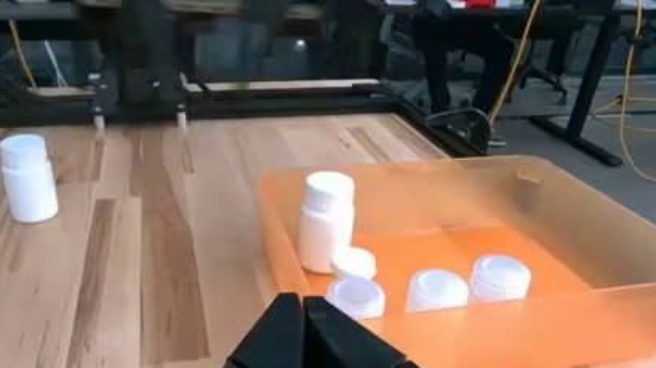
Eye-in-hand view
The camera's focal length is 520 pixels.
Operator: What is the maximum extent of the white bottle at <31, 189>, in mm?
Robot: 77 mm, roughly.
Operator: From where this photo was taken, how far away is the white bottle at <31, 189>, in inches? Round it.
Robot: 18 in or so.
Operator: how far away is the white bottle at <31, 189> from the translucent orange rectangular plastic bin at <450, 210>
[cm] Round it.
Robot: ~37 cm
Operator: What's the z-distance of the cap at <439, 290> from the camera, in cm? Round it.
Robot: 29 cm.
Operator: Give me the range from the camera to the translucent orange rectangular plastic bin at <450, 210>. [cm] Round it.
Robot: Around 46 cm.
